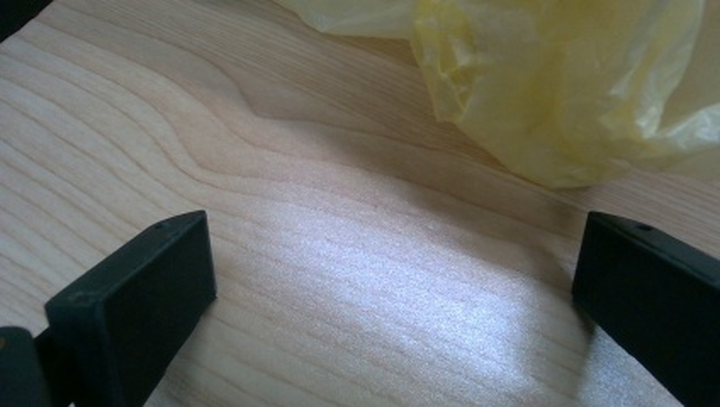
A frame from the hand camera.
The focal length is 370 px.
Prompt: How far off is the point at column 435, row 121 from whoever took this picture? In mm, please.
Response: 124 mm

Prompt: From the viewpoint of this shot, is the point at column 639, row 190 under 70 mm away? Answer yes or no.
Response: no

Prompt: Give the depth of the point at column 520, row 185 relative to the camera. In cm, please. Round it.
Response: 11 cm

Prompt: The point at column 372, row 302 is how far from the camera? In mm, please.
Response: 97 mm

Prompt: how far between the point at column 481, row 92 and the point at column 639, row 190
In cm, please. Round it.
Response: 7 cm

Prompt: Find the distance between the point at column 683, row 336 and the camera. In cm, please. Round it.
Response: 6 cm

